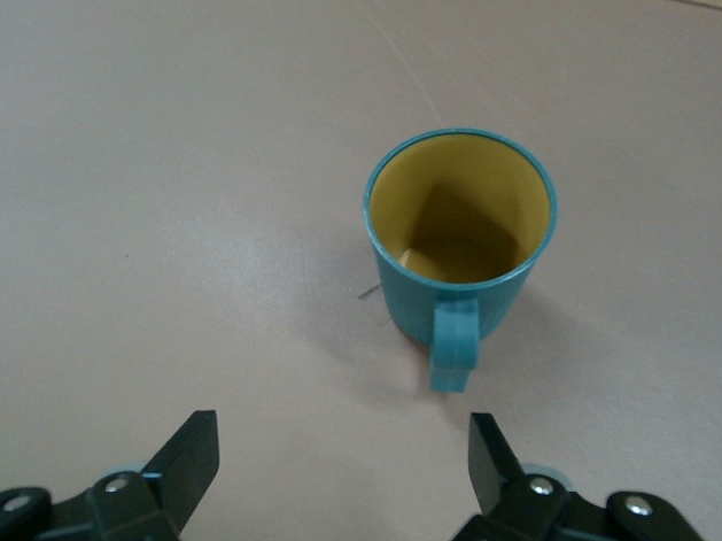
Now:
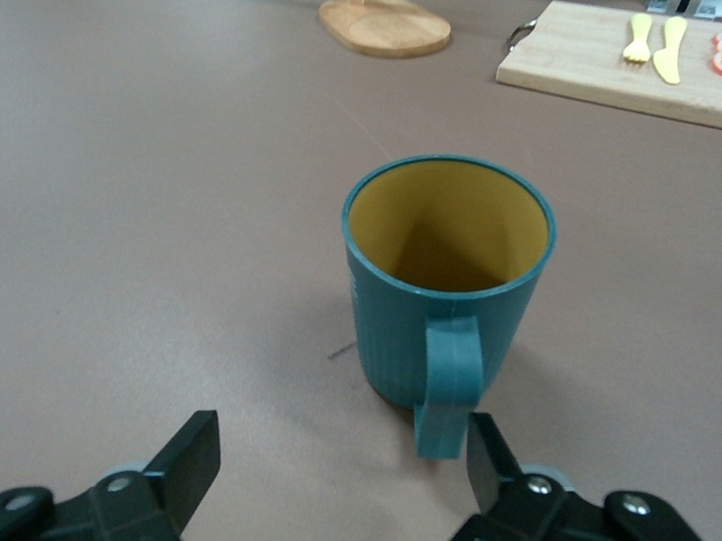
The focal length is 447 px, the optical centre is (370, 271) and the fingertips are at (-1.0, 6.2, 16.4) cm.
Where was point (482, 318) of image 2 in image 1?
[483, 298]
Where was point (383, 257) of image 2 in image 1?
[403, 217]
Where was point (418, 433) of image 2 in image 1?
[431, 372]
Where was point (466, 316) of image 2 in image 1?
[469, 298]
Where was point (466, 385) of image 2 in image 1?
[465, 355]
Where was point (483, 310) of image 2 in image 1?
[484, 293]
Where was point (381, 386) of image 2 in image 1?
[402, 328]
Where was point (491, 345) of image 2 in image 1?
[494, 309]
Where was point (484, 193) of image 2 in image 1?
[496, 163]
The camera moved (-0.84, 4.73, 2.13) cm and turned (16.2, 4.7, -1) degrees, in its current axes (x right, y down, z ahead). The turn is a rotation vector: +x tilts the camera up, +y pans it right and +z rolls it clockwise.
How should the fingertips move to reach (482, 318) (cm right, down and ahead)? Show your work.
Same point in image 1: (483, 298)
Lens distortion: small
Corrected for the turn = (483, 298) rotated by (-16.2, -4.7, 1) degrees = (448, 431)
Shift in y = 431 - 318 = 113 px
Pixels from centre = 431 - 271 = 160 px
Depth = (focal length * move down - pixels from centre * move ahead) / shift = (447 * 4.73 - 160 * 2.13) / 113 = (2114.31 - 340.8) / 113 = 1773.51 / 113 = 15.7 cm
Right of the camera = (x - centre x) * depth / focal length = (482 - 370) * 15.7 / 447 = 3.9 cm
Down from the camera = (y - centre y) * depth / focal length = (318 - 271) * 15.7 / 447 = 1.7 cm
From the fingertips = (right, down, depth) - fingertips = (3.9, 1.7, 15.7) - (-1.0, 6.2, 16.4) = (4.9, -4.5, -0.7) cm
If I closed now, would that point be between the fingertips? no
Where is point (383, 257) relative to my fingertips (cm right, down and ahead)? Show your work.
Same point in image 1: (403, 217)
Lens distortion: small
Corrected for the turn = (403, 217) rotated by (-16.2, -4.7, 1) degrees = (366, 345)
Shift in y = 345 - 257 = 88 px
Pixels from centre = 345 - 271 = 74 px
Depth = (focal length * move down - pixels from centre * move ahead) / shift = (447 * 4.73 - 74 * 2.13) / 88 = (2114.31 - 157.62) / 88 = 1956.69 / 88 = 22.2 cm
Right of the camera = (x - centre x) * depth / focal length = (383 - 370) * 22.2 / 447 = 0.6 cm
Down from the camera = (y - centre y) * depth / focal length = (257 - 271) * 22.2 / 447 = -0.7 cm
From the fingertips = (right, down, depth) - fingertips = (0.6, -0.7, 22.2) - (-1.0, 6.2, 16.4) = (1.6, -6.9, 5.8) cm
If I closed now, would that point be between the fingertips? no
